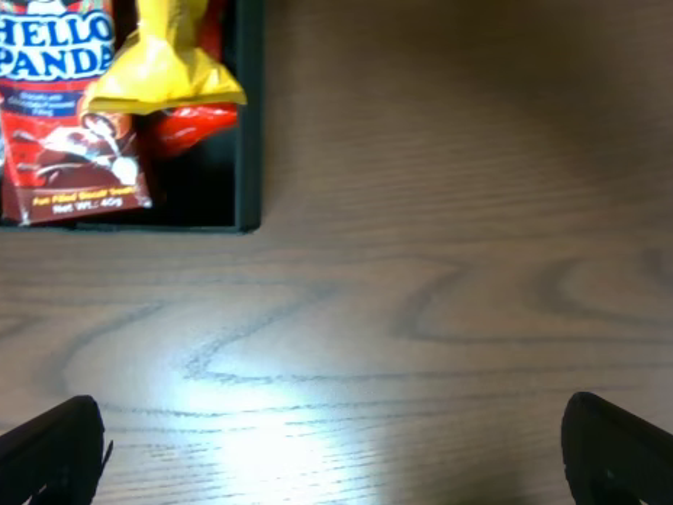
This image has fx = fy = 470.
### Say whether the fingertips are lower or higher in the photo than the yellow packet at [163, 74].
Lower.

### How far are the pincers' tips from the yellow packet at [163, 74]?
16.3cm.

